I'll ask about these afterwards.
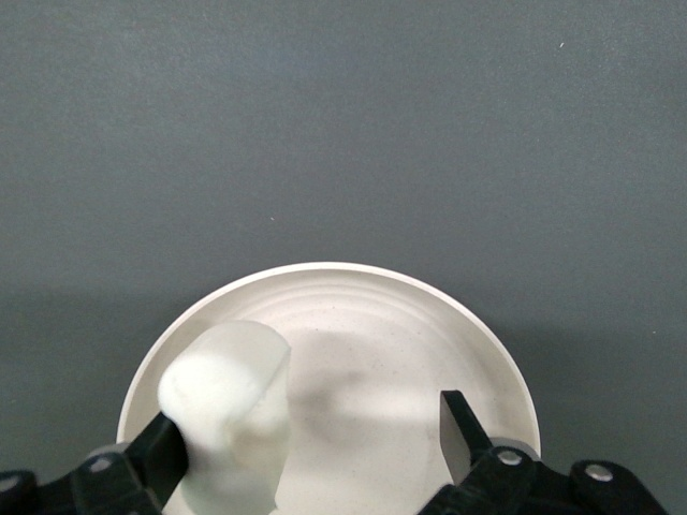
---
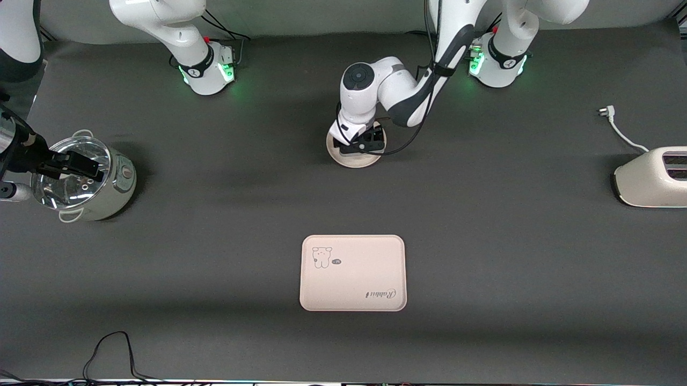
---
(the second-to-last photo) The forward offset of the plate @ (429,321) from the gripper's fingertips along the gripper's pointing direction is 46 mm.
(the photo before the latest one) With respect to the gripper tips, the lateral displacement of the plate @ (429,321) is 52 mm right.
